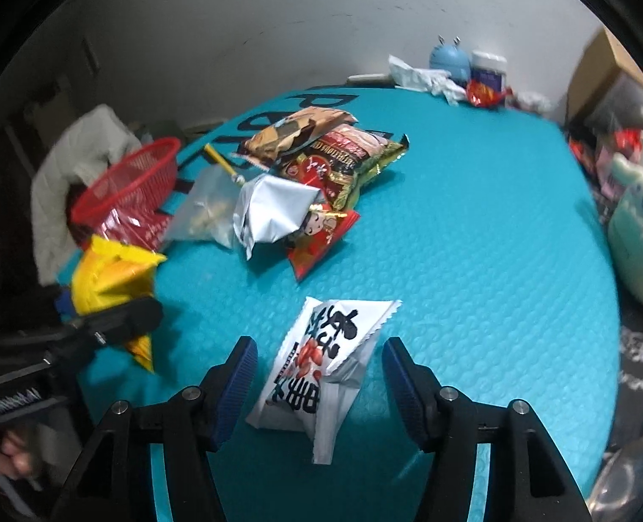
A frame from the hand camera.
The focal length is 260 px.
Q1. Give me the difference in range between the surface at 415,138 and the surface at 212,462, the first being farther.
1. 16.3 cm
2. 7.6 cm
3. 11.1 cm
4. 24.0 cm
A1. 1

Q2. Give me the difference in range between the surface at 490,154 and the surface at 276,204, the first being farther.
1. 2.0 cm
2. 3.8 cm
3. 7.2 cm
4. 1.1 cm
A2. 3

Q3. Give me the difference in range between the surface at 247,91 and the surface at 385,452, the first being farther.
1. 17.0 cm
2. 116.0 cm
3. 61.2 cm
4. 32.2 cm
A3. 3

Q4. Say how far the surface at 490,154 is from the surface at 276,204.
1. 11.6 cm
2. 5.8 cm
3. 2.9 cm
4. 23.2 cm
A4. 4

Q5. If I'm looking through this camera, how far away is the surface at 314,114?
1. 20.9 cm
2. 37.2 cm
3. 11.7 cm
A5. 1

